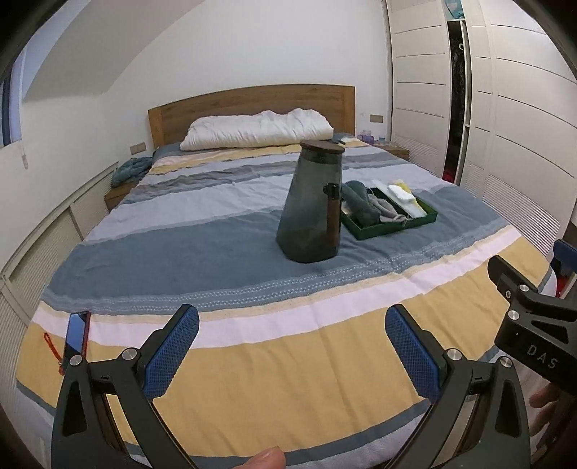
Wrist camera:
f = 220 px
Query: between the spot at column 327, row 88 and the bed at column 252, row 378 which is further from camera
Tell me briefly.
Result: Probably the spot at column 327, row 88.
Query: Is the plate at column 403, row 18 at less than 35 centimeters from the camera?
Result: I can't spot any plate.
